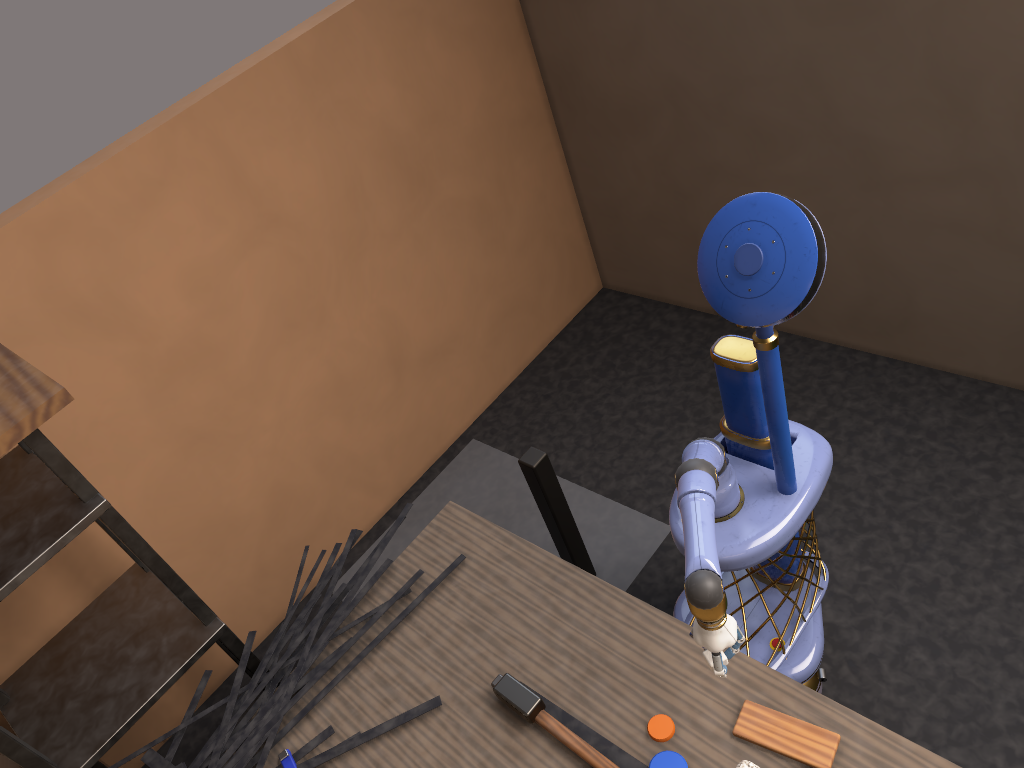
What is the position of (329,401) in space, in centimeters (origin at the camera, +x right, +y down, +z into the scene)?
(-75.6, 7.3, 353.3)

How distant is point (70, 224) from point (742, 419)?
82.13 inches

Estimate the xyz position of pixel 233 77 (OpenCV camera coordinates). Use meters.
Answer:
(-0.939, -1.034, 2.876)

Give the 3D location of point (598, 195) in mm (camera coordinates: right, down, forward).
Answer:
(428, -933, 4222)

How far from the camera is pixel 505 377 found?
431.1 centimetres

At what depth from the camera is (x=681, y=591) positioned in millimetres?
3183

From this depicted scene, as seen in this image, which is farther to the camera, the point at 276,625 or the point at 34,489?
the point at 276,625

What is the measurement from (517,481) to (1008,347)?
205.0cm

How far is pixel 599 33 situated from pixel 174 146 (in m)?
1.783

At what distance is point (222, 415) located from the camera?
318.3 cm

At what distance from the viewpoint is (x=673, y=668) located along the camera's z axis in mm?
2133

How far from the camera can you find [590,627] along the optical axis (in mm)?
2288

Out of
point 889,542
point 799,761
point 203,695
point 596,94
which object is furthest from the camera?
point 596,94

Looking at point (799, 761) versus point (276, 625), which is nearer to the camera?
point (799, 761)

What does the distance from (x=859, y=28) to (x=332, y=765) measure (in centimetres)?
277.6

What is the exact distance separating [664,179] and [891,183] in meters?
1.029

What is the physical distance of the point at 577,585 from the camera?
94.41 inches

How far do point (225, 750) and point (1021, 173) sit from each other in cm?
302.2

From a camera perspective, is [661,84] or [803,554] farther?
[661,84]

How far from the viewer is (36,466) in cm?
240.7

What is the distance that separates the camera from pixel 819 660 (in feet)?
8.542

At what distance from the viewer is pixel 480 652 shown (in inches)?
91.94

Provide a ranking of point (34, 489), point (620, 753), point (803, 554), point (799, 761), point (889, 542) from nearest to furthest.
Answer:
point (799, 761) < point (620, 753) < point (34, 489) < point (803, 554) < point (889, 542)
